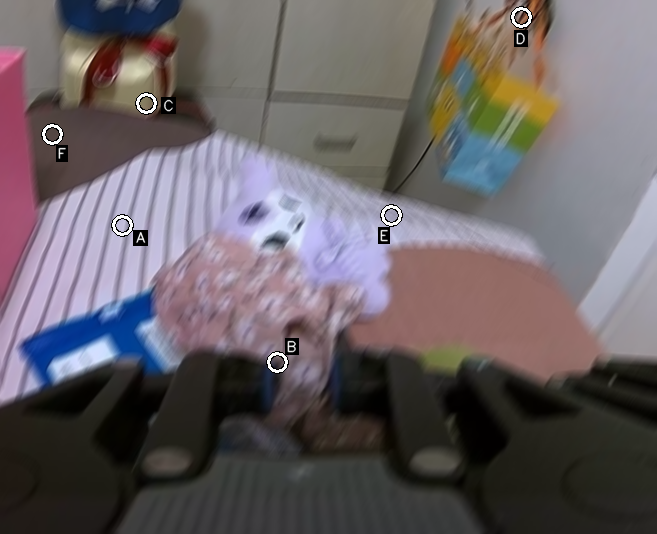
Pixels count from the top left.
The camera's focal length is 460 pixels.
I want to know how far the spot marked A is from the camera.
Estimated at 25.5 centimetres.
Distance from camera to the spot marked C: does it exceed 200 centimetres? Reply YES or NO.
NO
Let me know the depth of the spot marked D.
Roughly 59.9 centimetres.
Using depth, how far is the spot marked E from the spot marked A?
They're about 20.2 centimetres apart.
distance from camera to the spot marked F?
32.7 centimetres from the camera.
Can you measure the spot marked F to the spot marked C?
Straight line: 34.7 centimetres.
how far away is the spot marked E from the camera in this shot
Depth: 35.7 centimetres.
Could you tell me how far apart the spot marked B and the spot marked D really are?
About 71.6 centimetres.
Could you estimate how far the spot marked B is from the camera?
Roughly 10.9 centimetres from the viewpoint.
